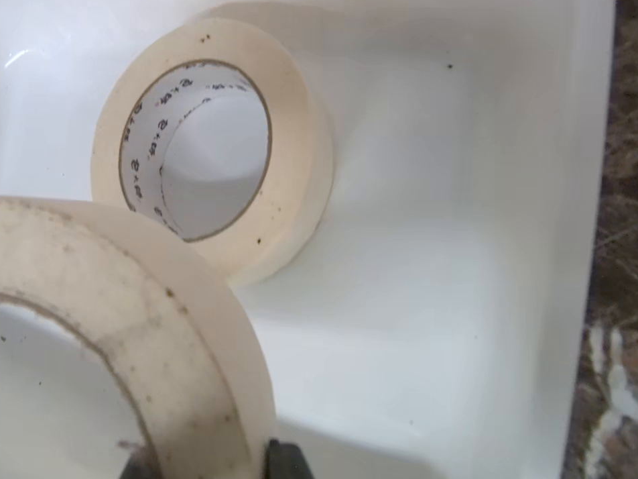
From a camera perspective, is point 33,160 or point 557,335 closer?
point 557,335

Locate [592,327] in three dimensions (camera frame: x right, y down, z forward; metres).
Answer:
(0.096, 0.029, 0.194)

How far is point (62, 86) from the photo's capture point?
266 mm

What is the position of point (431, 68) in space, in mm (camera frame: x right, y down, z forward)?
(47, -70, 210)

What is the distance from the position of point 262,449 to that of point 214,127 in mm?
178

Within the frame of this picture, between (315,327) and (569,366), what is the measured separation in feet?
0.355

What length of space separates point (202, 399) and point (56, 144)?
25.1 cm

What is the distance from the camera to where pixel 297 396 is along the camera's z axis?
0.217 metres

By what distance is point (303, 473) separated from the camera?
3.41 inches

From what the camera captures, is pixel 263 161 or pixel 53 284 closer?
pixel 53 284

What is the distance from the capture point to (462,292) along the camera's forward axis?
0.203 metres

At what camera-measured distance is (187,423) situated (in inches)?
3.28

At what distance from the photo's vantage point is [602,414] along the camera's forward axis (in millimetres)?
193

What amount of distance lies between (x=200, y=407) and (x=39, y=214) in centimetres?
4.9

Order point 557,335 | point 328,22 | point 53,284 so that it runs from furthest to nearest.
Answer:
point 328,22 → point 557,335 → point 53,284

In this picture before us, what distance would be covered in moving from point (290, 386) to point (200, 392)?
0.458 feet

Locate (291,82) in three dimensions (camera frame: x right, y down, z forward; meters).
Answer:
(-0.013, -0.061, 0.187)

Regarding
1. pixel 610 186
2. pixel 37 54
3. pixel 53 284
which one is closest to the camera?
pixel 53 284

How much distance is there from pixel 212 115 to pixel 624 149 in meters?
0.175

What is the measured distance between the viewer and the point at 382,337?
0.689 ft

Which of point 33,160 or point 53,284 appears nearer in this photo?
point 53,284

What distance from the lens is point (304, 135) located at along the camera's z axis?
0.603ft

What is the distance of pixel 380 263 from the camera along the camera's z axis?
212mm
